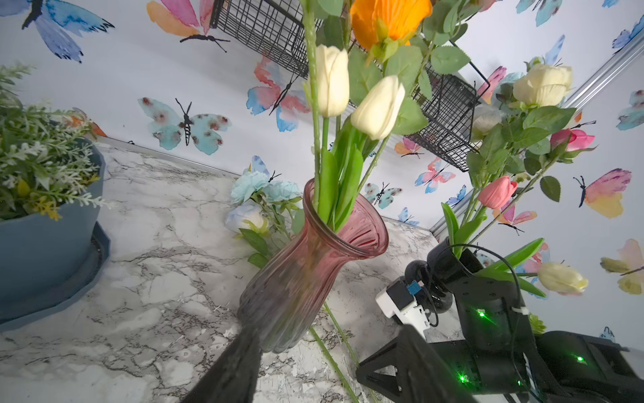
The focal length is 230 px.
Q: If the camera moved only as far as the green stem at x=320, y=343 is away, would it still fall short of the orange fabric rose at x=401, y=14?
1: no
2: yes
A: 1
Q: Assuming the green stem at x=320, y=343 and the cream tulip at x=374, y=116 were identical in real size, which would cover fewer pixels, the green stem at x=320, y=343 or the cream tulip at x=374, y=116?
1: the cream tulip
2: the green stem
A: 2
